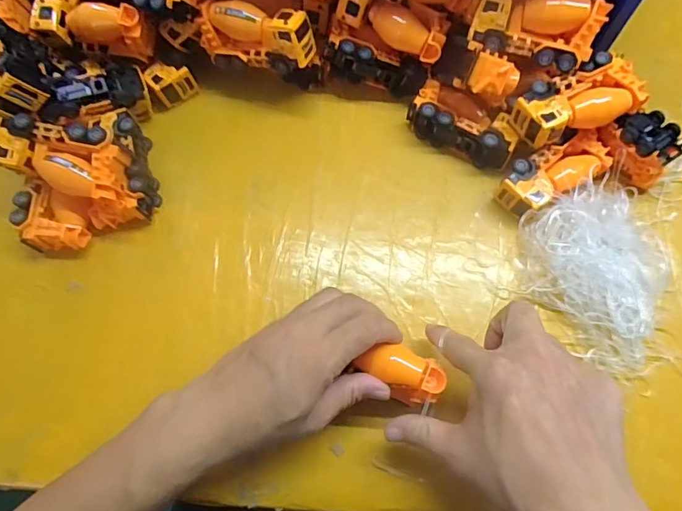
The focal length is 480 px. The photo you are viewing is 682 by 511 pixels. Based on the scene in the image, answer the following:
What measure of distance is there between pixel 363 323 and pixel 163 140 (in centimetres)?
28.8

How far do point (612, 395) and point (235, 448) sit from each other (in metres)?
0.234

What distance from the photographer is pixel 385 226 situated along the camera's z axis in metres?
0.433

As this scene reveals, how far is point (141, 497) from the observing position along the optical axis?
0.289 m

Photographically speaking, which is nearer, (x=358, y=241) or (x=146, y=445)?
(x=146, y=445)

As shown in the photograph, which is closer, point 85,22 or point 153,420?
point 153,420

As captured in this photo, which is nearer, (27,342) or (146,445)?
(146,445)

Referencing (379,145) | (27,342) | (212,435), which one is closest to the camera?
(212,435)

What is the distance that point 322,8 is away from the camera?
0.451 m

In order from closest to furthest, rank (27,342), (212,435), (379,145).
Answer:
(212,435), (27,342), (379,145)

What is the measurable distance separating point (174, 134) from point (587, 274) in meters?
0.400

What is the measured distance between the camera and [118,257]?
16.68 inches

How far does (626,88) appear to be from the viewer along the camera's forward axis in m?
0.403

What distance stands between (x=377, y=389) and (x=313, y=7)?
358mm

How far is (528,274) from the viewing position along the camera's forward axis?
1.355ft

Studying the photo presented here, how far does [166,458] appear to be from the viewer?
0.294 m

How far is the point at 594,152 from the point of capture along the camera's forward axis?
43.0cm

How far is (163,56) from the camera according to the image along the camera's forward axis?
45.4 centimetres

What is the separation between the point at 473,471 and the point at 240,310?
22.4 centimetres

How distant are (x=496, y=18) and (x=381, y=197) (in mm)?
177

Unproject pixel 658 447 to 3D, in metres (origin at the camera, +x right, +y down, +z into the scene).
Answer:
(0.249, 0.151, 0.370)

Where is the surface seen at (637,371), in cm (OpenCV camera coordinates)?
(24.0, 9.5, 38.3)

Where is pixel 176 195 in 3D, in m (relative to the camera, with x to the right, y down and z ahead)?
(-0.154, -0.056, 0.448)
